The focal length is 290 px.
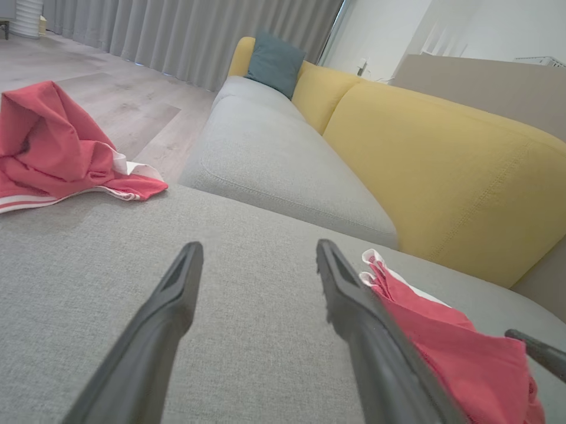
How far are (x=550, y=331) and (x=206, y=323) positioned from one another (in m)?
0.601

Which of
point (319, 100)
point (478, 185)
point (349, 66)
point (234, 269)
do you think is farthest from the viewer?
point (349, 66)

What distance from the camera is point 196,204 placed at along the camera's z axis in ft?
1.300

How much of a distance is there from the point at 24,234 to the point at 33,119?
0.109 meters

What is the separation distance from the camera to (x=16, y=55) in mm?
1808

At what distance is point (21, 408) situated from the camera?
5.40 inches

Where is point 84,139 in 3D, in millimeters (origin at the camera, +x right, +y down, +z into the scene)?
(-230, -85, 316)

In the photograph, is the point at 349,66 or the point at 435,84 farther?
the point at 349,66

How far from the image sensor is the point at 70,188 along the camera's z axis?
0.283m

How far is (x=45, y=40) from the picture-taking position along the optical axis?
96.96 inches

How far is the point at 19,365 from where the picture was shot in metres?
0.152

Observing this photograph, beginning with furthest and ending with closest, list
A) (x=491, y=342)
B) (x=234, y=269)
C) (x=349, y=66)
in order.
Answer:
(x=349, y=66) → (x=234, y=269) → (x=491, y=342)

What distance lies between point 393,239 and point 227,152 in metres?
0.465

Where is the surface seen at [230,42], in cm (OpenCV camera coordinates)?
(-59.2, -190.0, 323.8)

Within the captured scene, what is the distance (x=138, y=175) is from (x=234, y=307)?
23.4 centimetres

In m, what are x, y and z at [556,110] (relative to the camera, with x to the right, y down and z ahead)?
(0.788, -0.294, 0.870)

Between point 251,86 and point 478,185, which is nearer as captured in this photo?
point 478,185

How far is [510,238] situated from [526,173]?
15.6 cm

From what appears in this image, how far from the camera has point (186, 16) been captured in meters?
3.058

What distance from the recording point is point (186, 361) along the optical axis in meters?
0.197

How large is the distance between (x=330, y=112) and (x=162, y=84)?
74.37 inches

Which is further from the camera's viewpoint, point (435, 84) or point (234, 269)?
point (435, 84)

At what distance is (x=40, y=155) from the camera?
0.848 ft
